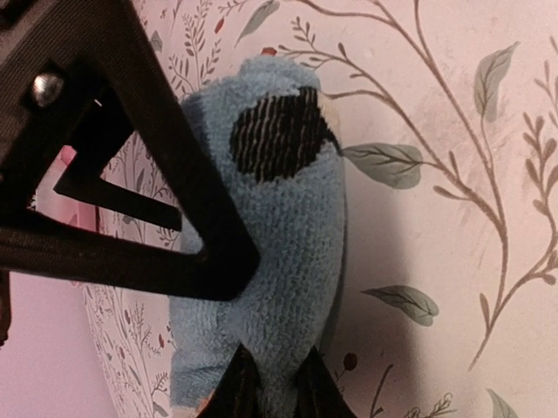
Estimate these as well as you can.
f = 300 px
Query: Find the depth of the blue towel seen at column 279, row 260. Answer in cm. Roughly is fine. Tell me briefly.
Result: That's 8 cm.
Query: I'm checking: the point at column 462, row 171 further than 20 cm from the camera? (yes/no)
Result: No
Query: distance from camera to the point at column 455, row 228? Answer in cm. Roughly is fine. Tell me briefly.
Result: The point at column 455, row 228 sits about 8 cm away.
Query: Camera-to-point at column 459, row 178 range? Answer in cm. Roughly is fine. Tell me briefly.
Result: Roughly 7 cm from the viewpoint.
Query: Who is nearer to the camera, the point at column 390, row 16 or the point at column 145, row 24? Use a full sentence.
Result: The point at column 390, row 16 is closer to the camera.
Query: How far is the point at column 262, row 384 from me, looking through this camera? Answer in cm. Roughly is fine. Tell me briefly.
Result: About 7 cm from the camera.
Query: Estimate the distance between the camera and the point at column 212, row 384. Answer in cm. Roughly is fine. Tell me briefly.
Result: I'd estimate 9 cm.
